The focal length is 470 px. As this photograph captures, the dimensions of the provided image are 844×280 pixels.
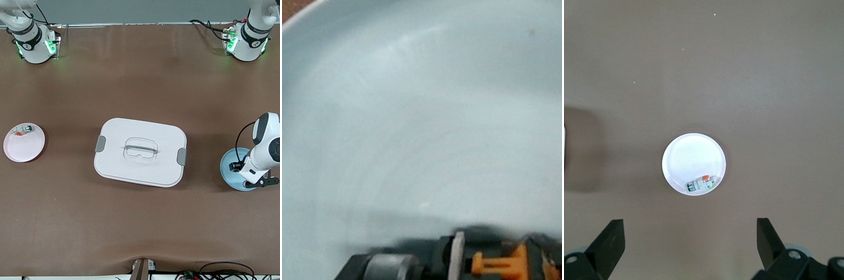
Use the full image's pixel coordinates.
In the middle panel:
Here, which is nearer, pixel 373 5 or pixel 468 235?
pixel 373 5

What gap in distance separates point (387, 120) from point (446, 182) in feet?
0.085

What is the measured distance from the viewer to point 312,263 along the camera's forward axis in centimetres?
16.5

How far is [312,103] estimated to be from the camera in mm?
146

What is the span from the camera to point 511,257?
14.0cm

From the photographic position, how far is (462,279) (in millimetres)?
131

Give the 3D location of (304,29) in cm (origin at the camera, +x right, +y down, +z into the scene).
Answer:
(-3.1, -3.0, 13.2)

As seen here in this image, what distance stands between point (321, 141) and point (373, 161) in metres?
0.017

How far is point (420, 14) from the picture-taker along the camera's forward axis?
0.130 meters

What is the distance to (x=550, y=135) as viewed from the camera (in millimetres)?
135

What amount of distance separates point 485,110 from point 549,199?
0.111 feet

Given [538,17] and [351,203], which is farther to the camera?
[351,203]

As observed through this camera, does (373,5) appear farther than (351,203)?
No

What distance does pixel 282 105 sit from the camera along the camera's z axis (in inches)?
5.76

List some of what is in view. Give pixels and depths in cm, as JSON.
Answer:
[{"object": "light blue plate", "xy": [515, 87], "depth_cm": 13.3}]

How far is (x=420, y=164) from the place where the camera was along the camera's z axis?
148mm

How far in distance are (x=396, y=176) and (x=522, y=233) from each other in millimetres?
43

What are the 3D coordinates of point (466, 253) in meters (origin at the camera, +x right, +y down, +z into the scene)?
(0.014, 0.034, 0.143)
